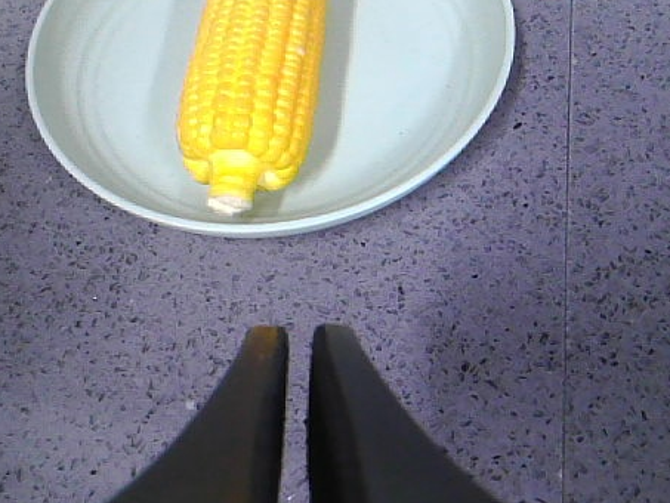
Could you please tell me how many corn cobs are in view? There is one.
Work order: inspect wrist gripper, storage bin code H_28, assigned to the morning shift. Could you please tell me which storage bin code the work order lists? The storage bin code listed is H_28.
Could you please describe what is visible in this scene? A pale plate holding a yellow corn cob sits on a speckled, purplish-grey surface. The plate is partly cut off by the top of the photo. Two dark gripper fingers reach in from the bottom edge, and a thin line runs down the right side of the surface.
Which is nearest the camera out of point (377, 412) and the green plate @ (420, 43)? point (377, 412)
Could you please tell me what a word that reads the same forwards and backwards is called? It is called a palindrome.
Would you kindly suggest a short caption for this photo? A robot gripper faces a serving of corn on a speckled surface.
